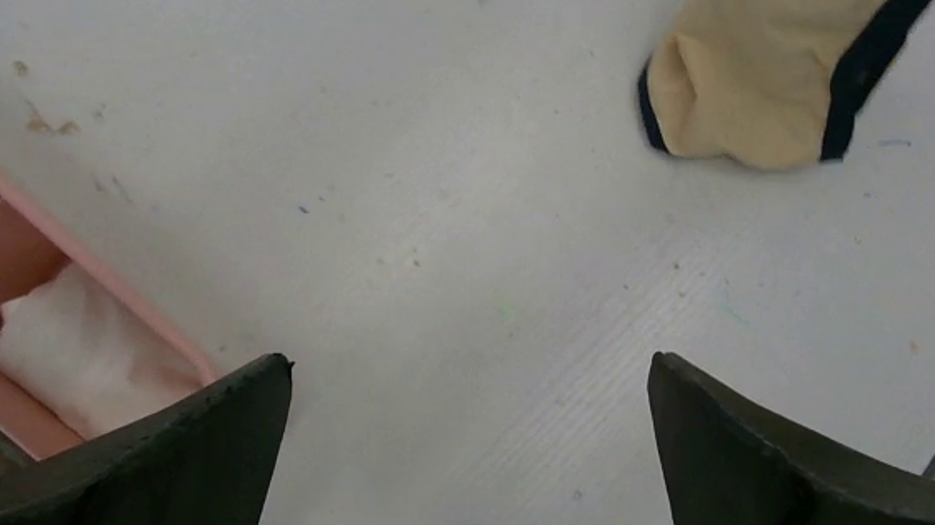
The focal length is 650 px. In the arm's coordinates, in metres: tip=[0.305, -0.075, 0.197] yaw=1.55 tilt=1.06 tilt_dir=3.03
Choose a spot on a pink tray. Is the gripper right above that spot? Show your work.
Pink tray: pixel (20, 249)
Going straight down, the gripper lands at: (422, 384)
Offset right in the image ≈ -0.164 m
Offset up in the image ≈ 0.050 m
Image right, in the arm's axes = (cos(yaw), sin(yaw)) = (cos(1.55), sin(1.55)) = (0.021, 1.000)
Image up, in the arm's axes = (-sin(yaw), cos(yaw)) = (-1.000, 0.021)
Move = offset right * image right + offset up * image up = -0.164 * (0.021, 1.000) + 0.050 * (-1.000, 0.021) = (-0.053, -0.163) m
Target = tip + move = (0.305, -0.075) + (-0.053, -0.163) = (0.252, -0.238) m
Length of the move = sqrt((-0.053)^2 + (-0.163)^2) = 0.171 m
Lined up (within 0.02 m)? 0.171 >= 0.02, so no
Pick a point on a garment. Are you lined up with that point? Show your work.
Garment: pixel (760, 77)
Going straight down, the gripper lands at: (422, 384)
Offset right in the image ≈ 0.179 m
Offset up in the image ≈ 0.167 m
Image right, in the arm's axes = (cos(yaw), sin(yaw)) = (cos(1.55), sin(1.55)) = (0.021, 1.000)
Image up, in the arm's axes = (-sin(yaw), cos(yaw)) = (-1.000, 0.021)
Move = offset right * image right + offset up * image up = 0.179 * (0.021, 1.000) + 0.167 * (-1.000, 0.021) = (-0.163, 0.183) m
Target = tip + move = (0.305, -0.075) + (-0.163, 0.183) = (0.142, 0.108) m
Length of the move = sqrt((-0.163)^2 + 0.183^2) = 0.245 m
Lined up (within 0.02 m)? 0.245 >= 0.02, so no
